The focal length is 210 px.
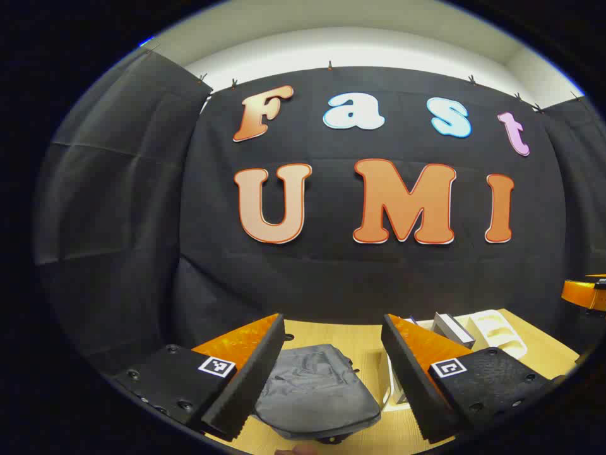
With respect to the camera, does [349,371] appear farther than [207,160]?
No

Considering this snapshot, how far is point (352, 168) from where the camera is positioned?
661 millimetres

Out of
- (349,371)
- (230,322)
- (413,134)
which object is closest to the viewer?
(349,371)

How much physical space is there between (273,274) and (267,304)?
6.96 inches

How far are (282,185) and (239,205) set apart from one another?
195 millimetres

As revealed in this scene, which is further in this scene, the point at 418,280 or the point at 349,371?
the point at 418,280

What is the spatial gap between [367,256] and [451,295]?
1.370ft

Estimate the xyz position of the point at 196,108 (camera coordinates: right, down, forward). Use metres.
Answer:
(-0.587, -0.698, 0.774)

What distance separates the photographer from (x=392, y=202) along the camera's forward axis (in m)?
0.62

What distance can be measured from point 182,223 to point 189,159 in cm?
33.7

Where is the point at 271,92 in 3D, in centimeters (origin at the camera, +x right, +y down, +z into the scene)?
(-17.2, -70.2, 73.2)

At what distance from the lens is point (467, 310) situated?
23.27 inches

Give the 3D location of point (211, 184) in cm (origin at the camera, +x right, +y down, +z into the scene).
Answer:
(-40.0, -20.9, 79.0)

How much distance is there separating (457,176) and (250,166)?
771 mm

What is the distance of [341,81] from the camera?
0.62 m

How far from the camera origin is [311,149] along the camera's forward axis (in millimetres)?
694

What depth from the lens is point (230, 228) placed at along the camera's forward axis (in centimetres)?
79.8

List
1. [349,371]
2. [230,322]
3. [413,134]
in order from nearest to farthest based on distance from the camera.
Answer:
[349,371] → [413,134] → [230,322]

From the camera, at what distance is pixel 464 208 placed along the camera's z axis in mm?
535

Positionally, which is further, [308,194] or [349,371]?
[308,194]

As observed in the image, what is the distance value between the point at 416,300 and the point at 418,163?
0.59 meters

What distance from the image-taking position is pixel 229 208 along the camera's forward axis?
2.581 ft

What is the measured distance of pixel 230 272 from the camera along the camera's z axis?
0.83 meters
